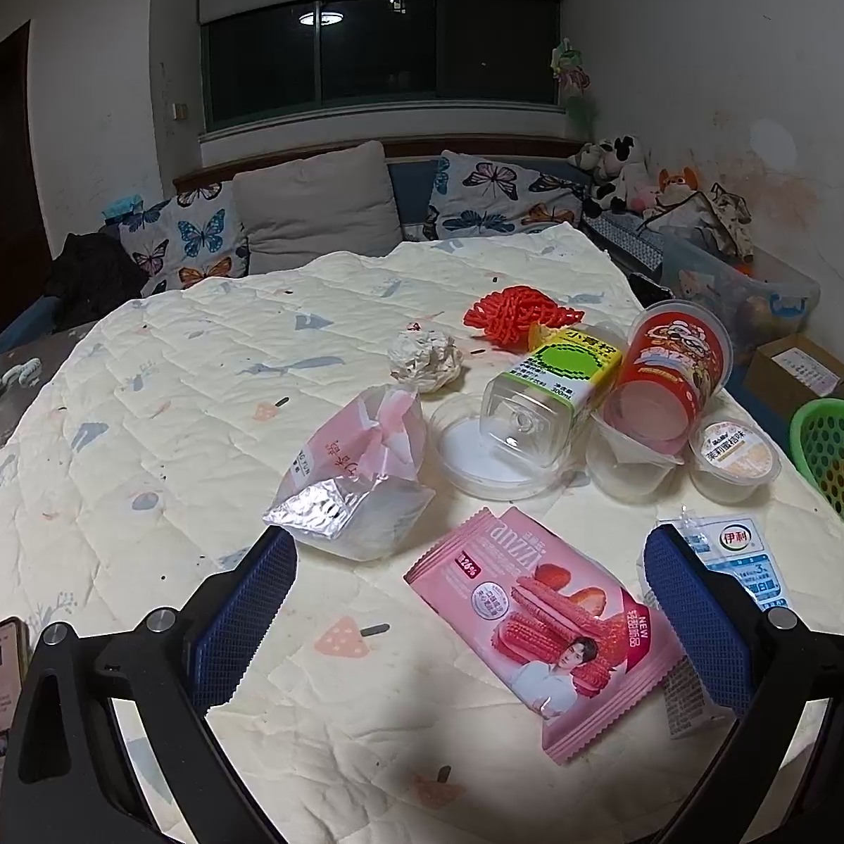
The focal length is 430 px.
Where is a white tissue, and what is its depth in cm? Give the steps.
Pixel: (426, 359)
Edges: (423, 330), (426, 392)
Size in the image = sqrt((426 - 423)^2 + (392 - 330)^2) = 62 px
True size ≈ 4.7 cm
Distance from the camera = focal length * true size / size in the image = 430 * 4.7 / 62 = 32.6 cm
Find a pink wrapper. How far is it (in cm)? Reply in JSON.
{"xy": [555, 626], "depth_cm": 16.4}
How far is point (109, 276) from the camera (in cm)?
122.6
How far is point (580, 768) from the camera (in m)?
0.136
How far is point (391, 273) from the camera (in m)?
0.567
